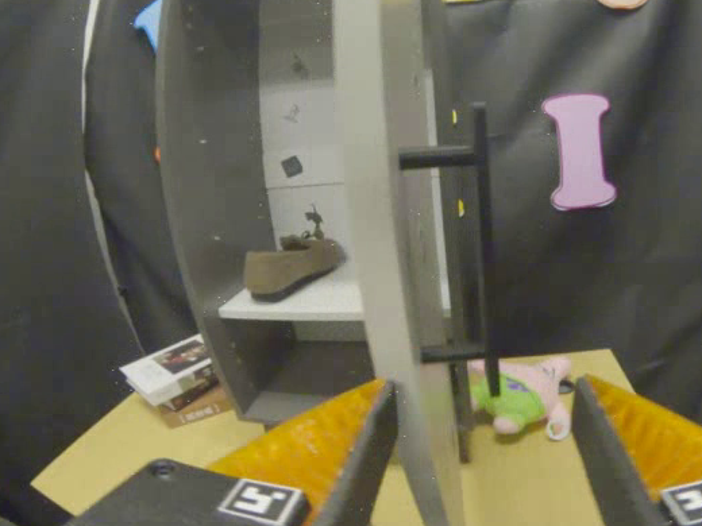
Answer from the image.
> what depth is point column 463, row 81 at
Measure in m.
roughly 0.939 meters
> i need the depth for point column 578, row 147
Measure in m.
roughly 0.894 meters
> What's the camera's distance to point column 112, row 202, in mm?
roughly 1147 millimeters
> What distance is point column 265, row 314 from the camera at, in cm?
roughly 61.4 centimeters
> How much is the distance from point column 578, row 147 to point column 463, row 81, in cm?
roughly 33.9 centimeters
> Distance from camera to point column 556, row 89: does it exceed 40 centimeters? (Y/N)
Y
